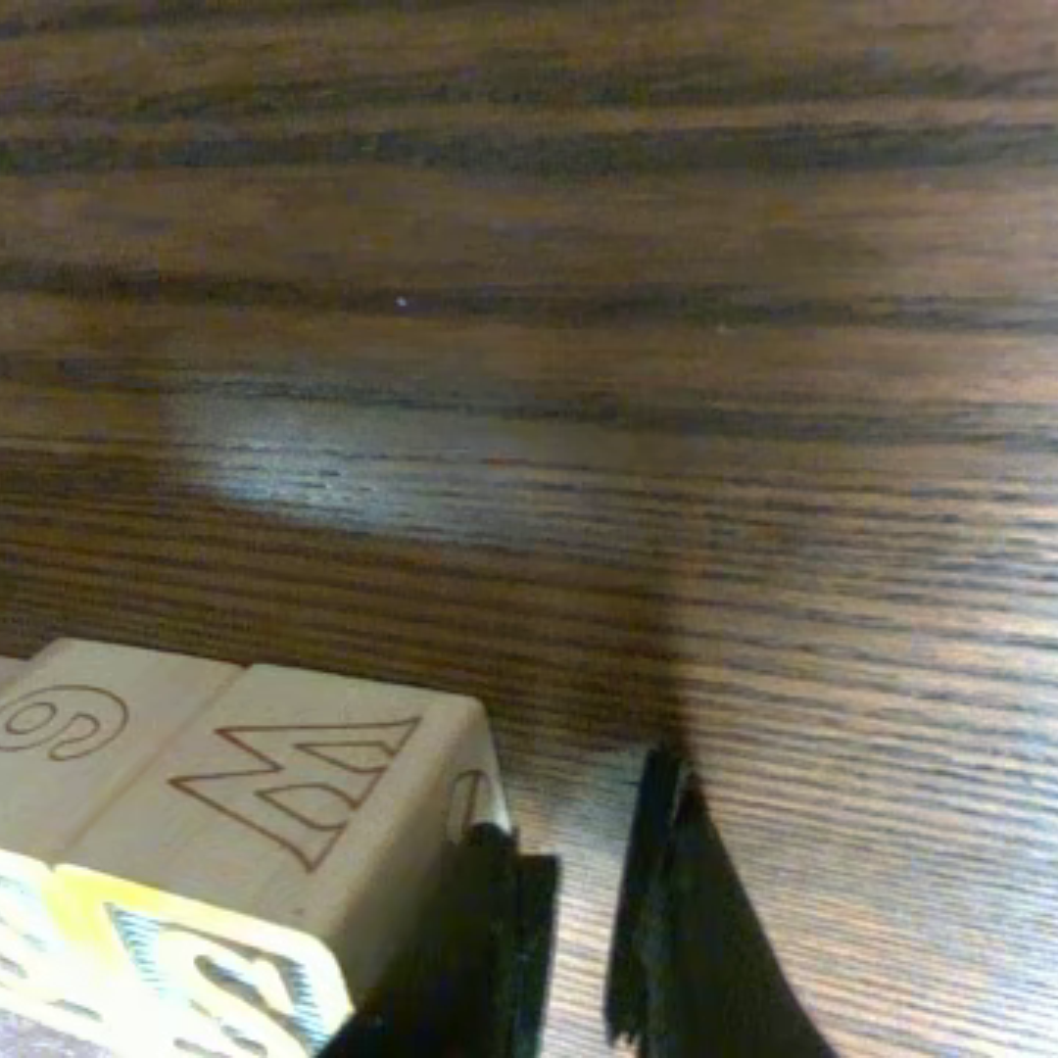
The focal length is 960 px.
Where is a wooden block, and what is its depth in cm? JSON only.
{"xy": [245, 880], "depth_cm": 8.2}
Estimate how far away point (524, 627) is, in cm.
9.2
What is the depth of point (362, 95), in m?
0.073
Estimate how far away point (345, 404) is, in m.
0.088
